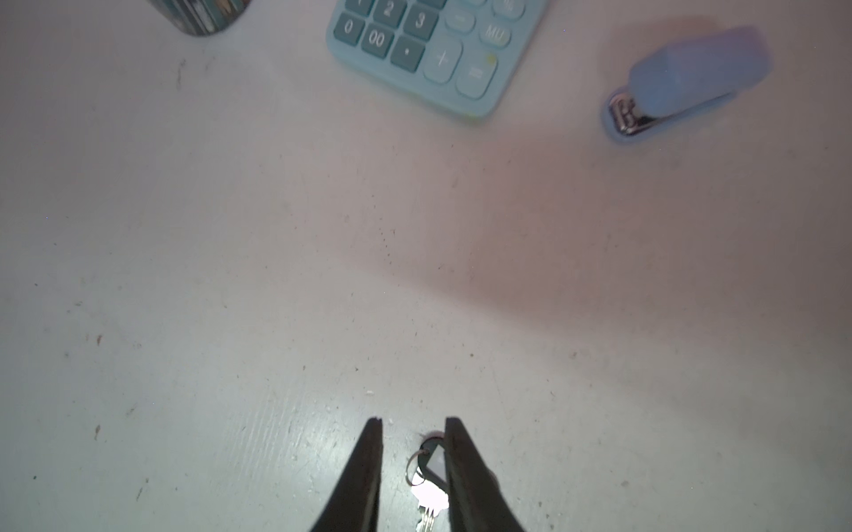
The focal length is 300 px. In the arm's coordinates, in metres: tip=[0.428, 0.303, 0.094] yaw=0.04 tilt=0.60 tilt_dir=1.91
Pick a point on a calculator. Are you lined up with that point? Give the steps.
Calculator: pixel (445, 48)
Going straight down, the gripper lands at: (440, 374)
Error right in the image ≈ 0.005 m
Error up in the image ≈ 0.172 m
Image right, in the arm's axes = (cos(yaw), sin(yaw)) = (cos(0.04), sin(0.04)) = (0.999, 0.040)
Image up, in the arm's axes = (-sin(yaw), cos(yaw)) = (-0.040, 0.999)
Move = error right × image right + error up × image up = 0.005 × (0.999, 0.040) + 0.172 × (-0.040, 0.999) = (-0.002, 0.172) m
Target = tip + move = (0.428, 0.303) + (-0.002, 0.172) = (0.426, 0.475) m
Distance to move = √((-0.002)² + 0.172²) = 0.172 m
Lined up (within 0.02 m)? 0.172 ≥ 0.02, so no
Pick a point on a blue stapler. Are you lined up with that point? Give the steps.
Blue stapler: pixel (696, 72)
Going straight down, the gripper lands at: (440, 374)
Error right in the image ≈ 0.116 m
Error up in the image ≈ 0.133 m
Image right, in the arm's axes = (cos(yaw), sin(yaw)) = (cos(0.04), sin(0.04)) = (0.999, 0.040)
Image up, in the arm's axes = (-sin(yaw), cos(yaw)) = (-0.040, 0.999)
Move = error right × image right + error up × image up = 0.116 × (0.999, 0.040) + 0.133 × (-0.040, 0.999) = (0.111, 0.138) m
Target = tip + move = (0.428, 0.303) + (0.111, 0.138) = (0.539, 0.441) m
Distance to move = √(0.111² + 0.138²) = 0.177 m
Lined up (within 0.02 m)? 0.177 ≥ 0.02, so no
